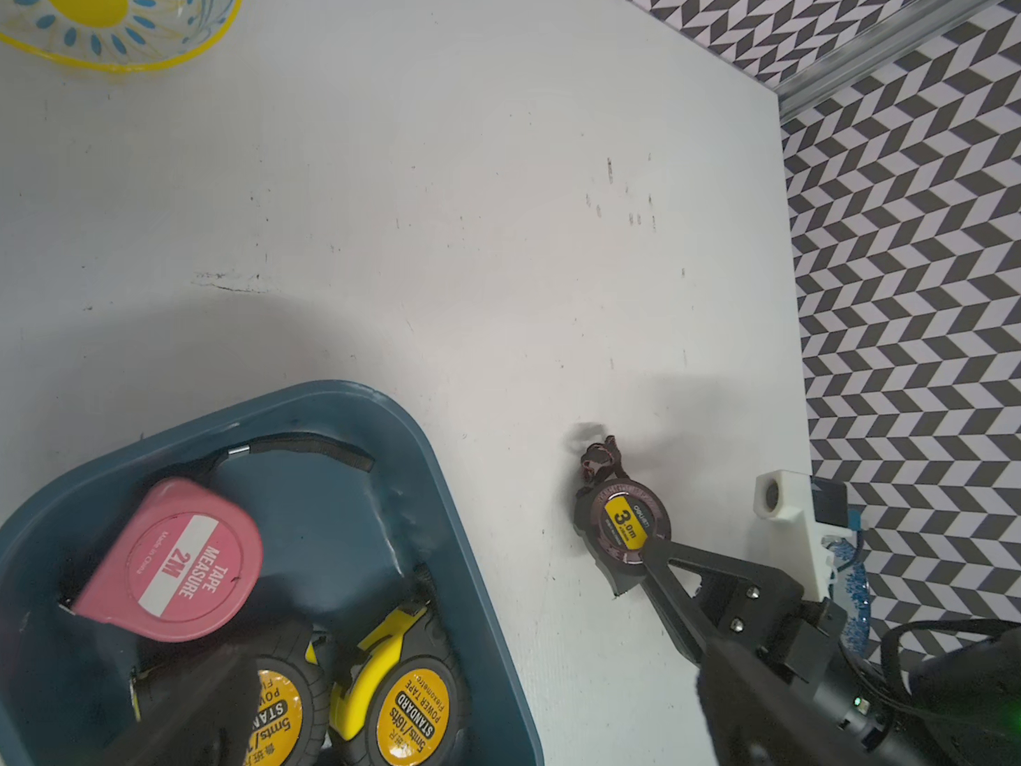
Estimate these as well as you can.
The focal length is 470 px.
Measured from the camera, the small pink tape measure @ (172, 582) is 19.5 centimetres away.
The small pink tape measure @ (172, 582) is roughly 5.7 centimetres across.
